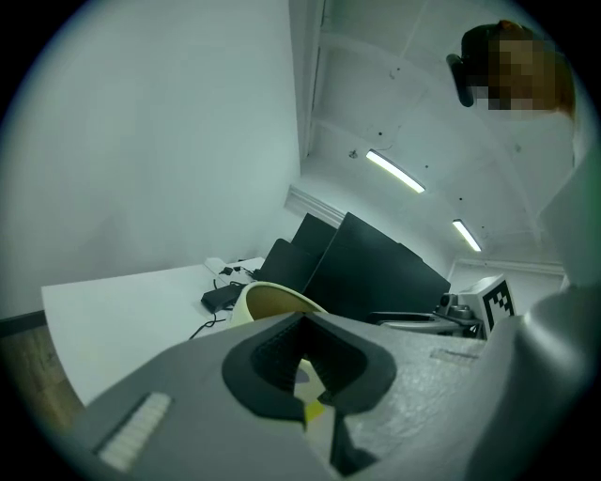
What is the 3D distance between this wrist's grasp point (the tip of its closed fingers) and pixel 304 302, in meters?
0.170

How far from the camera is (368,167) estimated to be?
9.375ft

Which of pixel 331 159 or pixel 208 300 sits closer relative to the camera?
pixel 208 300

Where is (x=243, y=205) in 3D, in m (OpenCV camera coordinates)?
(-0.749, -0.469, 1.718)

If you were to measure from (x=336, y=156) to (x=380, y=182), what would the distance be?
1.245 meters

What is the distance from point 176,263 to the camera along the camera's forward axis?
103.0 cm

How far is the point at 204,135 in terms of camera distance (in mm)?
708

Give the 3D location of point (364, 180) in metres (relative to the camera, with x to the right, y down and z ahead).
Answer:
(1.594, -1.545, 3.261)

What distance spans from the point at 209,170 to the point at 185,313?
111.5 cm

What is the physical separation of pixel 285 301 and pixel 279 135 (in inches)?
77.24

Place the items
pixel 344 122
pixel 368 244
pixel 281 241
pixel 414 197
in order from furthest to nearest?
pixel 414 197 > pixel 344 122 > pixel 281 241 > pixel 368 244

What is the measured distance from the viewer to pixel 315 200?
310.1cm

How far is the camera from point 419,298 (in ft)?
1.288

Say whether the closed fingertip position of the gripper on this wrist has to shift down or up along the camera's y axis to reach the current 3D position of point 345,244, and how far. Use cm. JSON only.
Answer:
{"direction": "up", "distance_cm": 4.4}

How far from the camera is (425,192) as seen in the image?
2.399 m

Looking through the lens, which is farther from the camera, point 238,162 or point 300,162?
point 300,162

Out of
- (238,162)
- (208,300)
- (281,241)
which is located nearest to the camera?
(208,300)

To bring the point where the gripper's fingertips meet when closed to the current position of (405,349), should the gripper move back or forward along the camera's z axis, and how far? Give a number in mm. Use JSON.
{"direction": "back", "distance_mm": 68}

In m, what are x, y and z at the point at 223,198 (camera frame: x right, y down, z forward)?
(-0.794, -0.434, 1.288)

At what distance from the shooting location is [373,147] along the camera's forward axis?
7.452 ft

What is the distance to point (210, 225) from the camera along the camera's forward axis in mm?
1306

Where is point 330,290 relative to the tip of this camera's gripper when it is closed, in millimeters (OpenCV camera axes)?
(74, 89, 285)

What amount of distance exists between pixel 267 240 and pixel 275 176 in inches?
60.89

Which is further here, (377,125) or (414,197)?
(414,197)

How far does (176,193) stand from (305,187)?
2.818m

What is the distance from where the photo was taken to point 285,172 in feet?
7.833

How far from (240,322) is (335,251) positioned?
335mm
